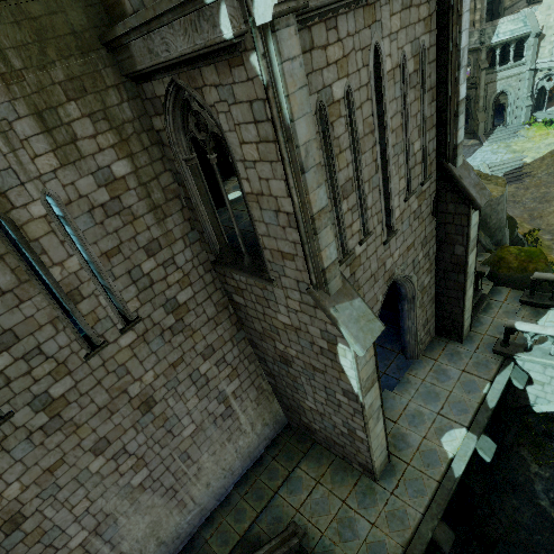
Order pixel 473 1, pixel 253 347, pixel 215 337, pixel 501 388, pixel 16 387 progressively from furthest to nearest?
pixel 473 1
pixel 501 388
pixel 253 347
pixel 215 337
pixel 16 387

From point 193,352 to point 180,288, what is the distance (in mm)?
1975

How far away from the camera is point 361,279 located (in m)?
9.70

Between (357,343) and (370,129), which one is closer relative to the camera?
(357,343)

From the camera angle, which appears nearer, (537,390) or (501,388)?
(501,388)

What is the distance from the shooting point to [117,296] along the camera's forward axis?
328 inches

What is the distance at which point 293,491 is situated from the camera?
11590mm

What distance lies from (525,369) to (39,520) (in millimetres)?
15790

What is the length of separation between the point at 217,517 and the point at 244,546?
1241 mm

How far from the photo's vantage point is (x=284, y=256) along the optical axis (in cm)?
766

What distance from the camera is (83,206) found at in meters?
7.33

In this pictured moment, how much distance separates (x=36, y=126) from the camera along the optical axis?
6415 millimetres

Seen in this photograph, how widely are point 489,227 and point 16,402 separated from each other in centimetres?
2107

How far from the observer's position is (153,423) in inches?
377

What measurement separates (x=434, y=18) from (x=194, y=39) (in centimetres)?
688

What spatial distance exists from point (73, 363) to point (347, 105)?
8282 millimetres

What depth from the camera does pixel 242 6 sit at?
4952mm

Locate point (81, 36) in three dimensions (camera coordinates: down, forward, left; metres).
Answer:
(-4.55, 6.64, 3.72)

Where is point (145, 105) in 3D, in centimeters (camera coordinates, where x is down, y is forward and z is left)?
(-379, 782, 293)

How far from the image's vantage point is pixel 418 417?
12.7 metres

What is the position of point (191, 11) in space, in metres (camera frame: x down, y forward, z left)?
(-3.77, 5.11, 1.24)

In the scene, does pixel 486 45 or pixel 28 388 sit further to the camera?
pixel 486 45

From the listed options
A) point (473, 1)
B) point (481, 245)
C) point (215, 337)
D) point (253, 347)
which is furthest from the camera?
point (473, 1)
